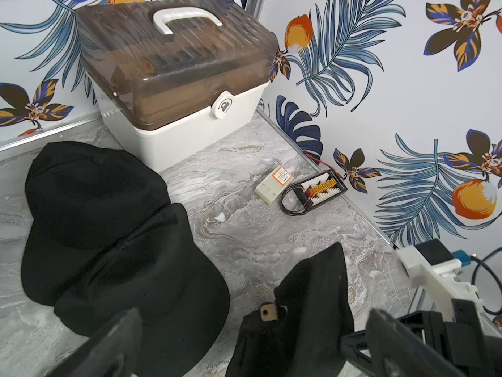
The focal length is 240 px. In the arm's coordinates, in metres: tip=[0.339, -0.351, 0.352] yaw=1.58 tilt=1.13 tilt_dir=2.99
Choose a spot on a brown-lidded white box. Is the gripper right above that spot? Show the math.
Brown-lidded white box: at (176, 76)
Where the gripper would land: (183, 365)
Gap right in the picture ~ -0.080 m
Gap up in the picture ~ 0.324 m
Picture right, in the arm's axes = (cos(yaw), sin(yaw)) = (cos(1.58), sin(1.58)) = (-0.009, 1.000)
Picture up, in the arm's axes = (-sin(yaw), cos(yaw)) = (-1.000, -0.009)
Move = gap right * picture right + gap up * picture up = -0.080 * (-0.009, 1.000) + 0.324 * (-1.000, -0.009) = (-0.323, -0.083) m
Goal = tip + move = (0.339, -0.351) + (-0.323, -0.083) = (0.016, -0.434) m
Distance to move = sqrt((-0.323)**2 + (-0.083)**2) = 0.333 m
Lined up (within 0.02 m)? 0.333 >= 0.02, so no
